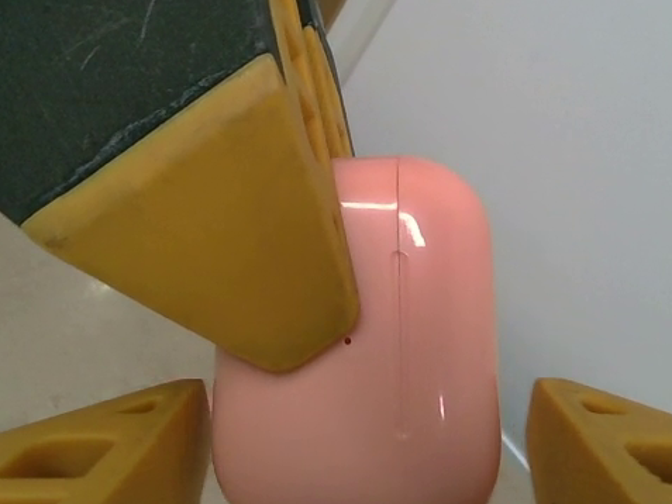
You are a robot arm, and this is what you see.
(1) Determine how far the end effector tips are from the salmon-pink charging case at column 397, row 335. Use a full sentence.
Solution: The gap between the jaw tips and the salmon-pink charging case at column 397, row 335 is about 2.0 centimeters.
